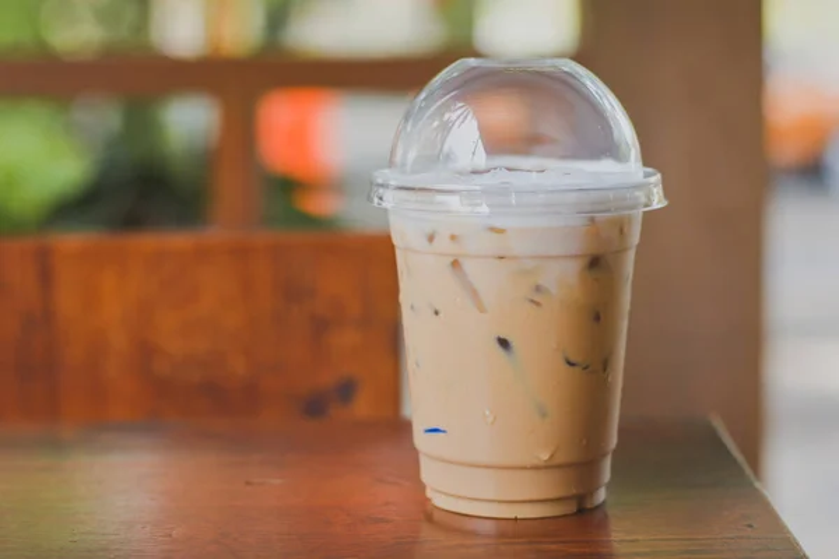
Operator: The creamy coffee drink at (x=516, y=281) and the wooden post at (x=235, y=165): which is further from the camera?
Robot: the wooden post
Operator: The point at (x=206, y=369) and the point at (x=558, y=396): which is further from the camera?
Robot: the point at (x=206, y=369)
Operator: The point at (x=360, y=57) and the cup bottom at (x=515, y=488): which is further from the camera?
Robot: the point at (x=360, y=57)
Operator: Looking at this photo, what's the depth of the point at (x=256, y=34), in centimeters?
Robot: 131.6 cm
